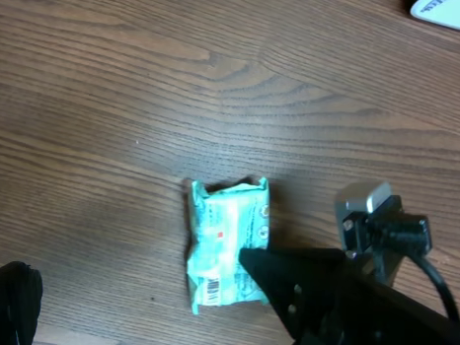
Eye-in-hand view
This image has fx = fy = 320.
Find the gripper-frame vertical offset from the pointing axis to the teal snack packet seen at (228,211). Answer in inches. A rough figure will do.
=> down: 3 inches
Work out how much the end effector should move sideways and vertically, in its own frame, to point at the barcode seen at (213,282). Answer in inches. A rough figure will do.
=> right: 1 inch, then down: 6 inches
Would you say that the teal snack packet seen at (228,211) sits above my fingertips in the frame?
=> yes
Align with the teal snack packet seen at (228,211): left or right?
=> right
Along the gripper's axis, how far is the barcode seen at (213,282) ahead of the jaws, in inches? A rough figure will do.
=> roughly 6 inches
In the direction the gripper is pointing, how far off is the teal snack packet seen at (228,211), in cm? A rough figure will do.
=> roughly 16 centimetres
